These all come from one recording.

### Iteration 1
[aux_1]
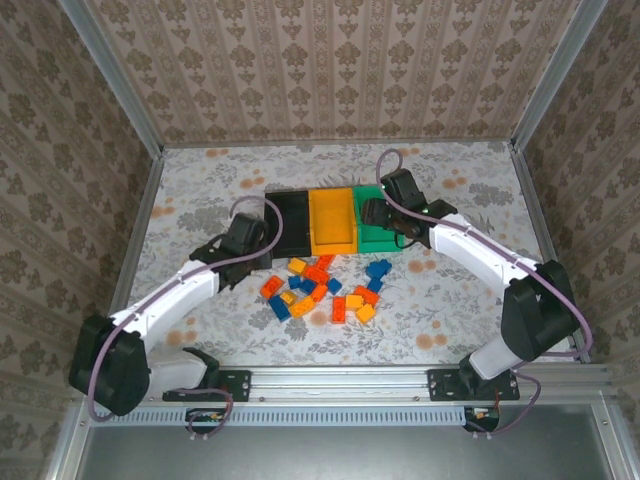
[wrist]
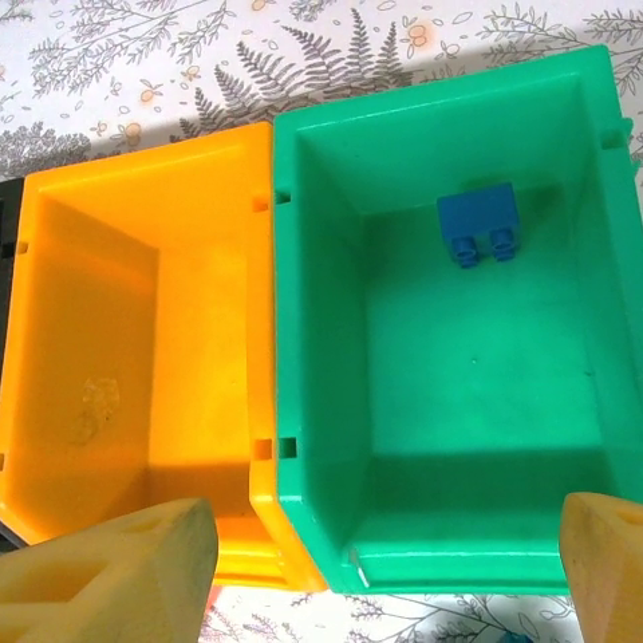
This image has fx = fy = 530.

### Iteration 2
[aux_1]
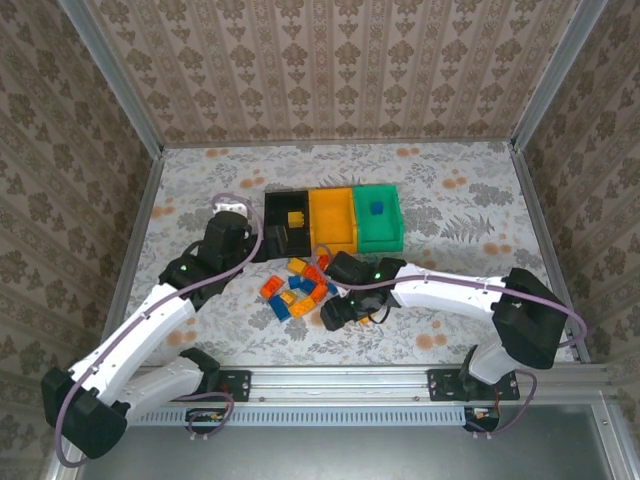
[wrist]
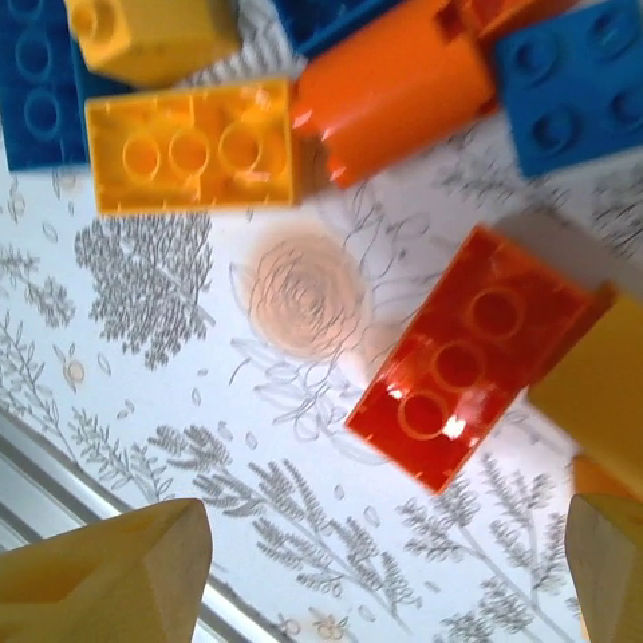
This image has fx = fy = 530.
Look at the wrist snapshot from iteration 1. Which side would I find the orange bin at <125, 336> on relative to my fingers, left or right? Left, that's it.
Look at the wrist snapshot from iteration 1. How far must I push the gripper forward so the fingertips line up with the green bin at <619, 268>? Around 76 millimeters forward.
